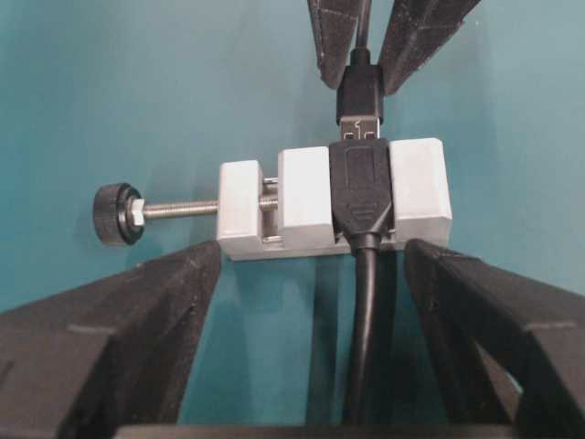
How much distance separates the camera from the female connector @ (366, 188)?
The female connector @ (366, 188) sits about 6.2 in away.
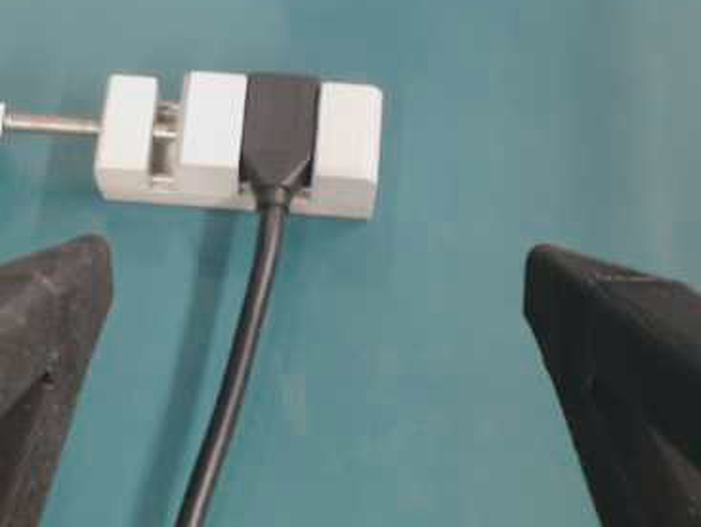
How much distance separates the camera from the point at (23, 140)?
The point at (23, 140) sits about 11.3 in away.
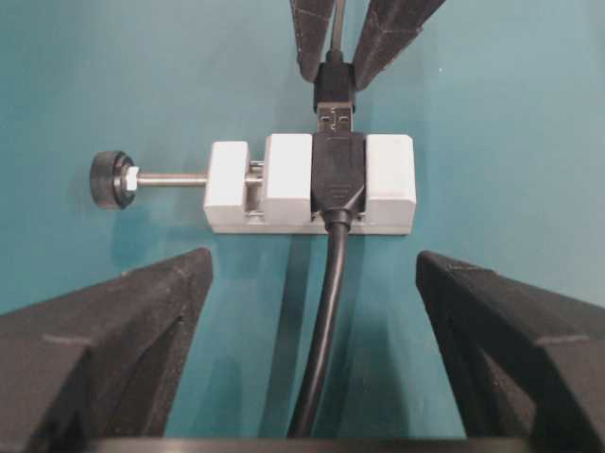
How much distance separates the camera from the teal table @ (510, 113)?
The teal table @ (510, 113) sits about 8.4 in away.
